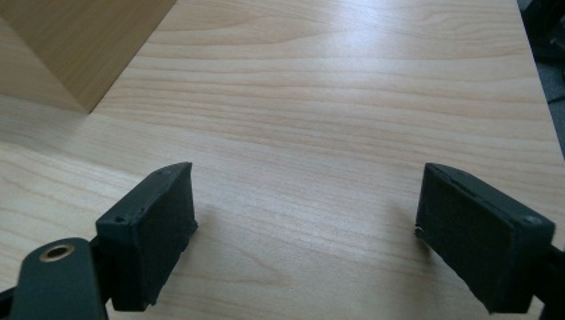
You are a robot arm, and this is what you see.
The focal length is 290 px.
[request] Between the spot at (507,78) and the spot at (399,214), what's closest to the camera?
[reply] Pretty sure it's the spot at (399,214).
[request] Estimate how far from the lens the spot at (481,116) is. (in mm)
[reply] Its depth is about 133 millimetres.
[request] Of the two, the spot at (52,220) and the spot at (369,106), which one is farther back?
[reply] I think the spot at (369,106).
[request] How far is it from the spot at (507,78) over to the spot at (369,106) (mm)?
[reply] About 75 millimetres.
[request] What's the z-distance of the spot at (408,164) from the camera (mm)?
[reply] 121 millimetres, roughly.
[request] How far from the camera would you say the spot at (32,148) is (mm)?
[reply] Looks like 123 millimetres.
